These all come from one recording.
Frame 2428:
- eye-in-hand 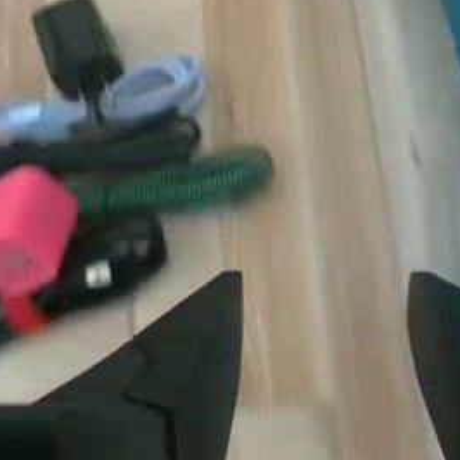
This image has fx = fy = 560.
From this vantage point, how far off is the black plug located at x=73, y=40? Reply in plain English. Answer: Looks like 0.263 metres.
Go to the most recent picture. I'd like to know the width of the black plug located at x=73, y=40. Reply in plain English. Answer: Best guess: 0.033 metres.
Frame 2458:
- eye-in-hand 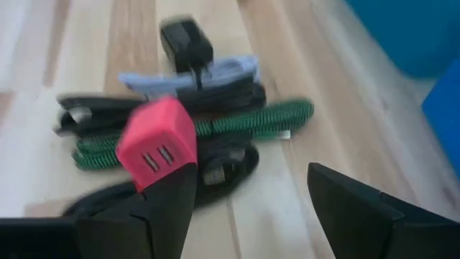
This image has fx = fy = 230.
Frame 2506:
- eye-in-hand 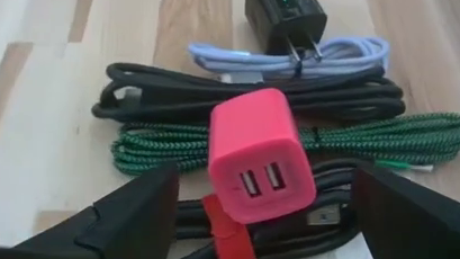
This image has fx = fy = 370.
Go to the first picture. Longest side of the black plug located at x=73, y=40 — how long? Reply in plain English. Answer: Around 0.050 metres, longest side.
